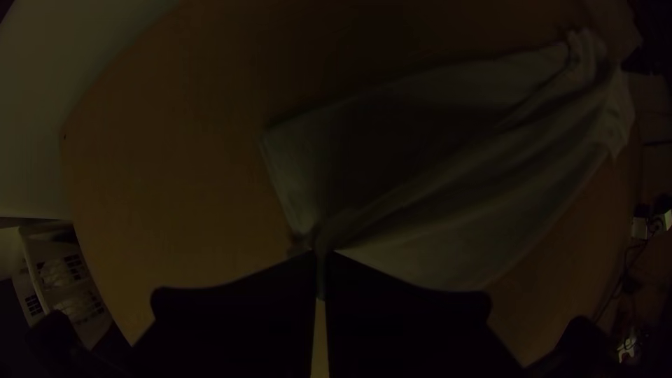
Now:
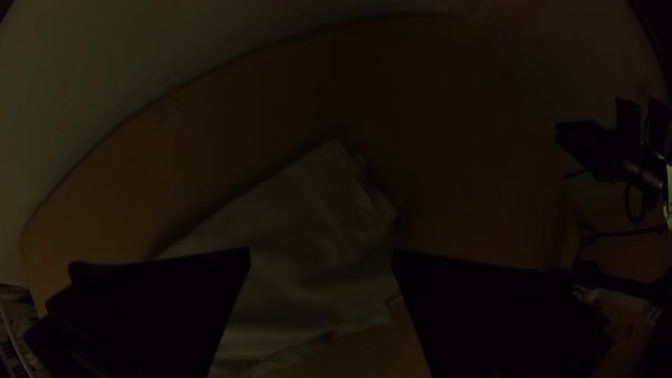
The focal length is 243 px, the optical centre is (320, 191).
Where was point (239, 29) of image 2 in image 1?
out of view
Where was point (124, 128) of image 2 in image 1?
out of view
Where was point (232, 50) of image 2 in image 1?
out of view
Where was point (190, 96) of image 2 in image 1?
out of view
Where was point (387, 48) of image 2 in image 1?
out of view
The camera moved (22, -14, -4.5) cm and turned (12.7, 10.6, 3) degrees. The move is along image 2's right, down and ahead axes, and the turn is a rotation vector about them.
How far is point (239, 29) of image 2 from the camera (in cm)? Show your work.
In image 1: out of view, so can't triangulate
Depth ≈ 29.9 cm
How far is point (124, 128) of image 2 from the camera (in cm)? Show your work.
In image 1: out of view, so can't triangulate
Depth ≈ 26.6 cm
